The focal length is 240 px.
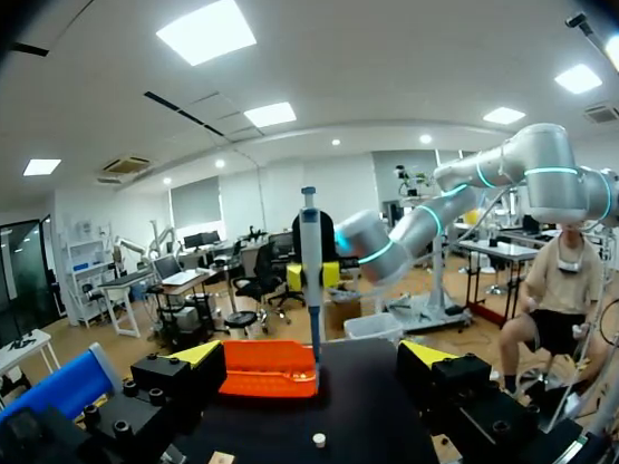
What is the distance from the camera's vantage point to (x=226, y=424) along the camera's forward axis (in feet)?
1.194

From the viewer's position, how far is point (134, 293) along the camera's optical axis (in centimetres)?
381.3

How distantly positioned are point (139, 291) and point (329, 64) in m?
5.070

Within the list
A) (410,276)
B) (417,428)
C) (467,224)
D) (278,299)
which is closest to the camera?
(417,428)

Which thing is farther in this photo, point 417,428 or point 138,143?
point 138,143

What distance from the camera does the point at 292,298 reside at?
3.283 meters

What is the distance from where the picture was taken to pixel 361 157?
5.164 m

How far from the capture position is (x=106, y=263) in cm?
341.8

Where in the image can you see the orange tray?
(267, 369)

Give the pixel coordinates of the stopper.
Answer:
(320, 436)

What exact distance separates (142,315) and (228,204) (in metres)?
3.243

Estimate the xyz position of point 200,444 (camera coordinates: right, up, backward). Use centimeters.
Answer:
(-22.6, -42.1, -29.2)

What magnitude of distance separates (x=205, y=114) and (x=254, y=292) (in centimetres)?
221.4

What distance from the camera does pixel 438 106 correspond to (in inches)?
107.59

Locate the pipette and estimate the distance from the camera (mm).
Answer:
[309, 269], 292 mm

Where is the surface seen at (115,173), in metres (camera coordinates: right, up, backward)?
(-3.525, 1.199, -3.163)

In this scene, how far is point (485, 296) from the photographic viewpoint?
2.346 meters

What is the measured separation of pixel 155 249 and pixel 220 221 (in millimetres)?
2756

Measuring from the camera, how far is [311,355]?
574mm
